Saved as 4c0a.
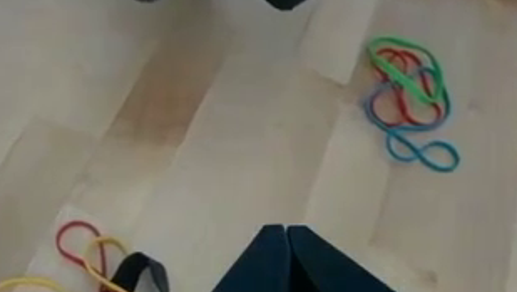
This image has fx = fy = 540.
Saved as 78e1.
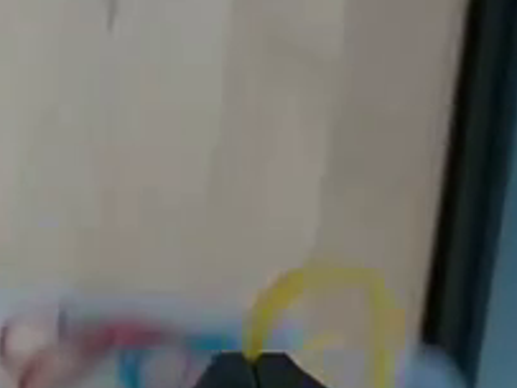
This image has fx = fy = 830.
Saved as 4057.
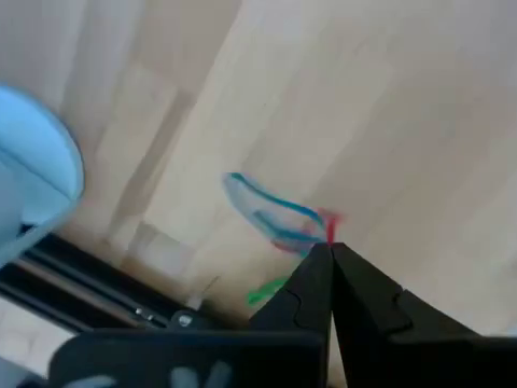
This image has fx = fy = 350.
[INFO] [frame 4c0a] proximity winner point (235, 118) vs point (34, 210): Point (34, 210).
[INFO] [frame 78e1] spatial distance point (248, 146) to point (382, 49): 6.9 centimetres.
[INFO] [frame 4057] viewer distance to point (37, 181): 25.5 centimetres.
